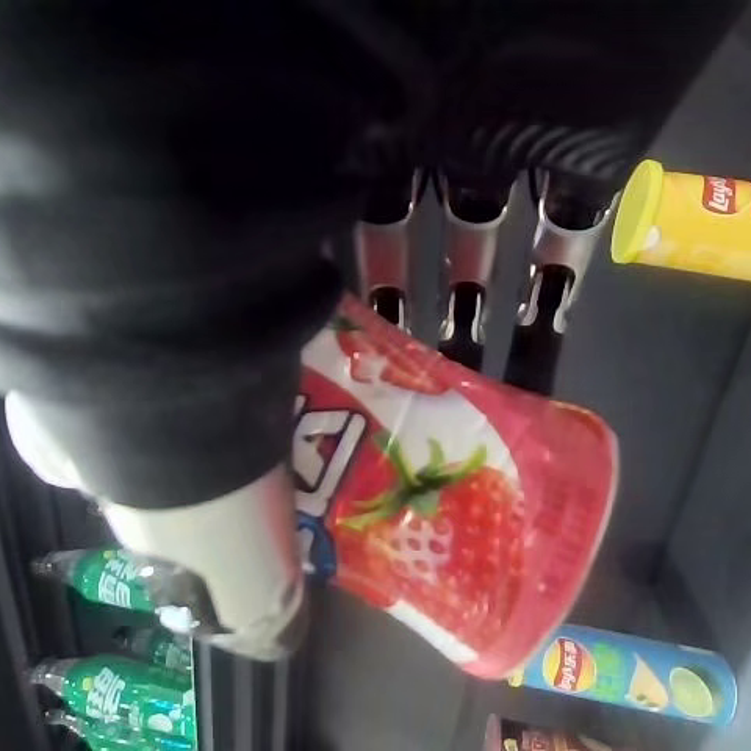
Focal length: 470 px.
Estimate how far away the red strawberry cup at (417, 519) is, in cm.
9.3
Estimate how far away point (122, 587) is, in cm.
48.4
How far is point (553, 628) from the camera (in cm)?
8.8
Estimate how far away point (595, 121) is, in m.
0.071
